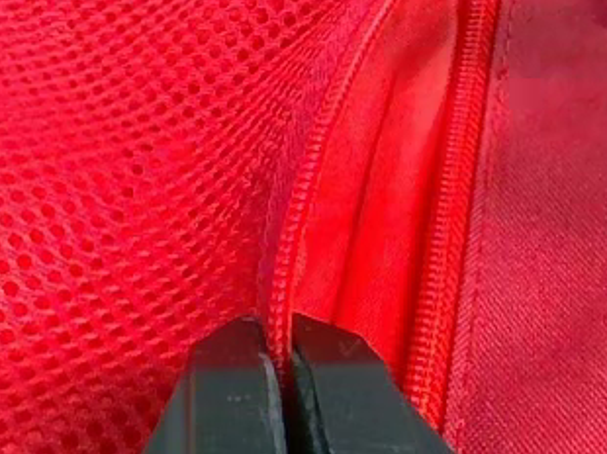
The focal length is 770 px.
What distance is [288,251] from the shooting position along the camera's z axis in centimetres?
10.0

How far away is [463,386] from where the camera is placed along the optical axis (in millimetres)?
106

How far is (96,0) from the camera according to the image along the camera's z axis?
0.145 m

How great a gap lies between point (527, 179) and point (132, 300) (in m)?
0.067

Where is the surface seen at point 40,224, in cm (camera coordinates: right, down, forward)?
(-4.0, 0.0, 11.5)

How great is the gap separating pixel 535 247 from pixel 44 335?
7.5 cm

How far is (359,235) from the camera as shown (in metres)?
0.122

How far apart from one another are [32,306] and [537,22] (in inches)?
4.19

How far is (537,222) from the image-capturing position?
127 mm

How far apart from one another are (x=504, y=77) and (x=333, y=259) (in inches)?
2.02

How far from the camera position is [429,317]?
11.1 cm

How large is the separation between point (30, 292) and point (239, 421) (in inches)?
2.09

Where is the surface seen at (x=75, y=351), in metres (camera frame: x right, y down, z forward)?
(-0.032, 0.017, 0.104)

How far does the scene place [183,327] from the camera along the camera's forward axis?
106mm

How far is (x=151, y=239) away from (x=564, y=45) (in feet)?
0.283

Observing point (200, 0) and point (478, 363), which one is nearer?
point (478, 363)

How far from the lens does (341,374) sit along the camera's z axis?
0.244 ft

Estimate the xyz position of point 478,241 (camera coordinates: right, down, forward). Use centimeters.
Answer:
(2.6, 0.2, 12.2)

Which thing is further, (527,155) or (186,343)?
(527,155)

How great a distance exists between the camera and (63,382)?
101 mm
